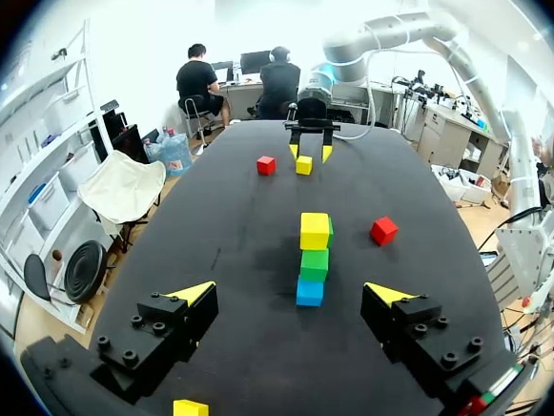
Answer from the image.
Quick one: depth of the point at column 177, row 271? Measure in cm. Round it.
27

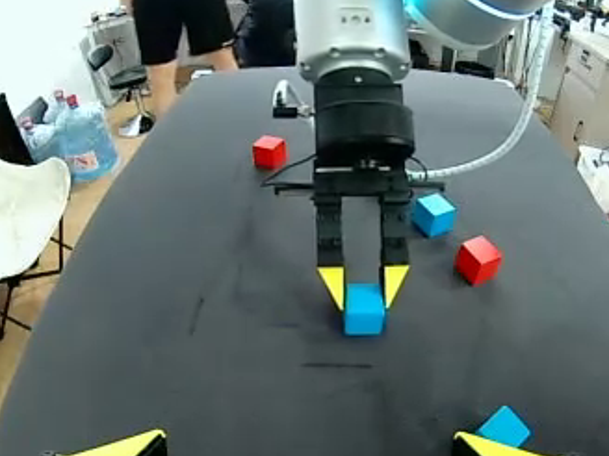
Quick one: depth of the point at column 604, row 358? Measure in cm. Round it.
27

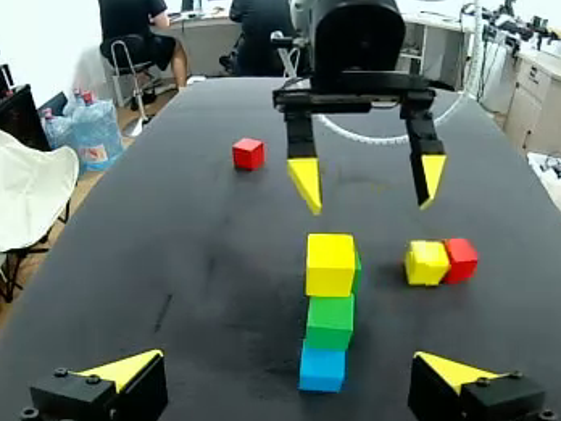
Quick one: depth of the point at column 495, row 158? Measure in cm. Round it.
48

